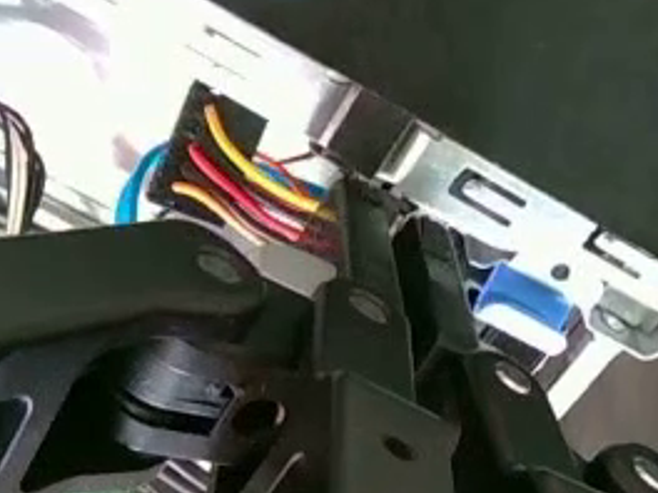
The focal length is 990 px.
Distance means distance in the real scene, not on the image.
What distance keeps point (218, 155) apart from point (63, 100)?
0.579 feet

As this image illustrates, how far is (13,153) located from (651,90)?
195 mm

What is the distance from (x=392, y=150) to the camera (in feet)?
0.507

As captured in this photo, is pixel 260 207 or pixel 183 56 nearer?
pixel 183 56

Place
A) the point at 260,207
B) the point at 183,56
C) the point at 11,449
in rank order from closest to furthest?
1. the point at 11,449
2. the point at 183,56
3. the point at 260,207

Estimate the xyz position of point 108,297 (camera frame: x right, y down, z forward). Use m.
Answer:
(-0.022, 0.005, 0.100)

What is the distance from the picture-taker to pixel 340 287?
0.430 ft

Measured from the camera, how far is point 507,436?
0.113 metres

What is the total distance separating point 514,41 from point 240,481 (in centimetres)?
7.3

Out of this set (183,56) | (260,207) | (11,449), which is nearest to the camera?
(11,449)

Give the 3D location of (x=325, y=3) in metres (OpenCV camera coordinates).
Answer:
(-0.001, -0.034, 0.140)

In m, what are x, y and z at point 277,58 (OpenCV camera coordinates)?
(-0.008, -0.028, 0.147)

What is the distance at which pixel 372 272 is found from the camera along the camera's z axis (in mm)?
140

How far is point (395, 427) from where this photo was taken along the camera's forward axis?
96 mm

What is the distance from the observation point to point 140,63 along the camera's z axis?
325 millimetres

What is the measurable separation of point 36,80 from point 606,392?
8.29 inches

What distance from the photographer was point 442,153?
153 mm

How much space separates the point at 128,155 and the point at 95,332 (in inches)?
9.87

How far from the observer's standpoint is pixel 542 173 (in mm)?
149

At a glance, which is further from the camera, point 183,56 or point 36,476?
point 183,56

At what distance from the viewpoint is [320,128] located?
0.155 m
